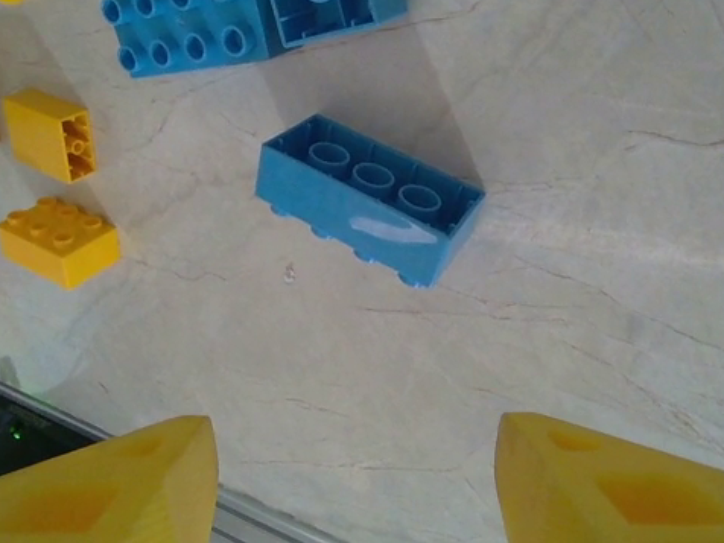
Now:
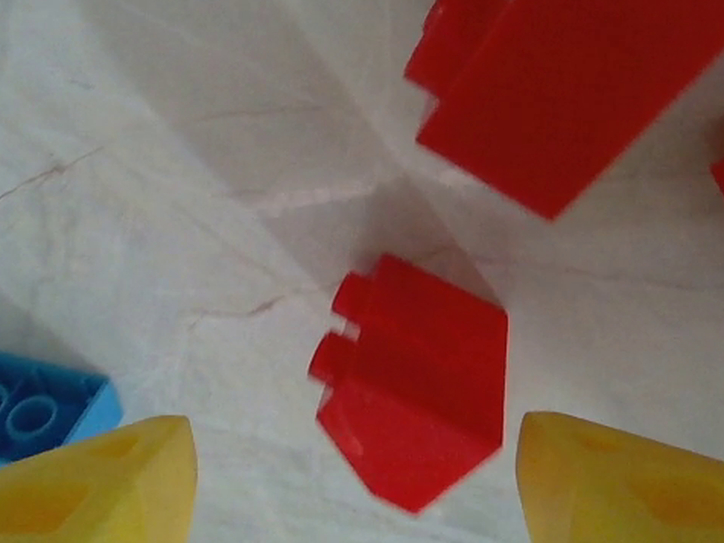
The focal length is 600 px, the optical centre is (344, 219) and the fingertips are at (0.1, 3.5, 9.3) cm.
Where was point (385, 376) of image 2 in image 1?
out of view
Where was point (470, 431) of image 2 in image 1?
out of view
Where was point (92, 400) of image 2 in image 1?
[470, 208]
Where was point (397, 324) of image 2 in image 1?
out of view
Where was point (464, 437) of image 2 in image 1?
out of view
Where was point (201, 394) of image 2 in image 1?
[578, 227]
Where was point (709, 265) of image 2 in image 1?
out of view
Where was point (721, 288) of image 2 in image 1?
out of view
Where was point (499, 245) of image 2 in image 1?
out of view
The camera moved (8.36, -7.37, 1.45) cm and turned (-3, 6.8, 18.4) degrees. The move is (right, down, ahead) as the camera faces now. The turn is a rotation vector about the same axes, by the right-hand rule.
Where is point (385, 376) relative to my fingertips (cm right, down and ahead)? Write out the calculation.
Same point in image 1: out of view, so can't triangulate
Depth by eye ~ 9.9 cm
Right of the camera = (x - centre x) * depth / focal length = (385 - 344) * 9.9 / 600 = 0.7 cm
Down from the camera = (y - centre y) * depth / focal length = (376 - 219) * 9.9 / 600 = 2.6 cm
Offset = (right, down, depth) - fingertips = (0.7, 2.6, 9.9) - (0.1, 3.5, 9.3) = (0.6, -0.9, 0.6) cm
Between the fingers? maybe
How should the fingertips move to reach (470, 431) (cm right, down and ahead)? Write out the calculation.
Same point in image 1: out of view, so can't triangulate
Depth by eye ~ 9.8 cm
Right of the camera = (x - centre x) * depth / focal length = (470 - 344) * 9.8 / 600 = 2.1 cm
Down from the camera = (y - centre y) * depth / focal length = (431 - 219) * 9.8 / 600 = 3.5 cm
Offset = (right, down, depth) - fingertips = (2.1, 3.5, 9.8) - (0.1, 3.5, 9.3) = (2.0, 0.0, 0.5) cm
Between the fingers? yes
